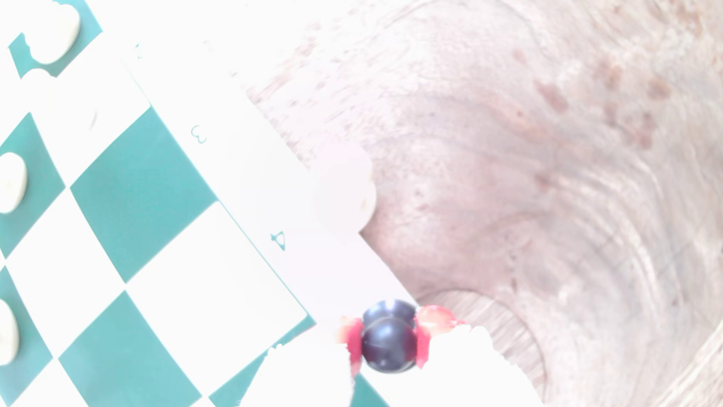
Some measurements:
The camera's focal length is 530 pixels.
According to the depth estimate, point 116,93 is 5.5 inches from the camera.
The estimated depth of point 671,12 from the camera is 5.5 inches.
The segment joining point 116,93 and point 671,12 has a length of 7.2 inches.
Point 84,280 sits 5.1 inches from the camera.
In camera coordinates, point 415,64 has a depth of 5.4 inches.
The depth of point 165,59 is 5.5 inches.
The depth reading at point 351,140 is 5.3 inches.
